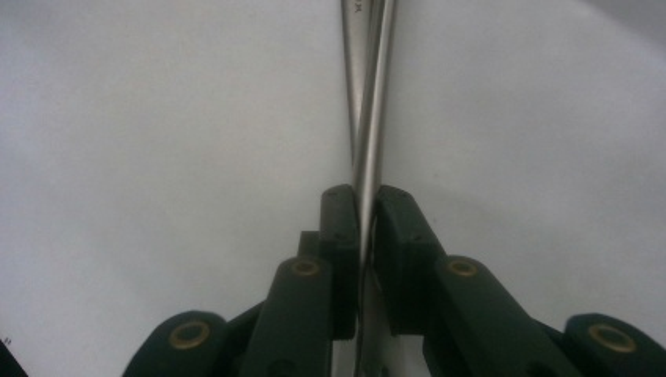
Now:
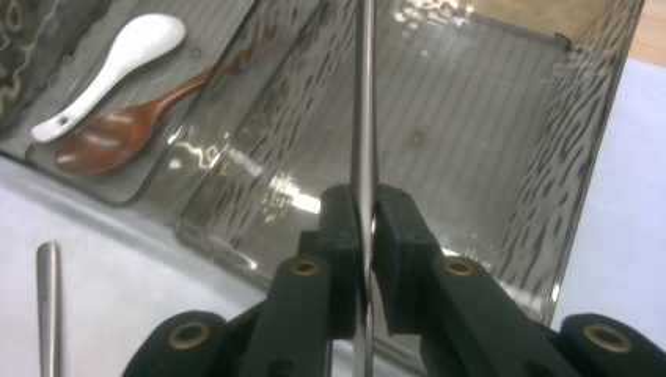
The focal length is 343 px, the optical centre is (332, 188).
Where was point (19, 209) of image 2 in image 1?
out of view
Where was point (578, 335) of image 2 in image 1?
on the gripper
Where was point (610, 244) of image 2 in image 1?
out of view
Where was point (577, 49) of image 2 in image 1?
out of view
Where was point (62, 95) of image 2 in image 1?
out of view
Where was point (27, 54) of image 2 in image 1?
out of view
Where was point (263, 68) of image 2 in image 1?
out of view
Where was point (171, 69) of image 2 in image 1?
out of view
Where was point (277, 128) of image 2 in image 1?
out of view
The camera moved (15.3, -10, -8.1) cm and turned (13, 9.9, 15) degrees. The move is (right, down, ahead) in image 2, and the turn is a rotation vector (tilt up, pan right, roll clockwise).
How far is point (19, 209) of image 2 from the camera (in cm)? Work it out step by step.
Match in image 1: out of view, so can't triangulate
Estimated depth ~ 23.5 cm
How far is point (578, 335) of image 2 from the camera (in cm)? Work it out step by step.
Match in image 1: it moves with the camera, so can't triangulate
Estimated depth ~ 5.3 cm
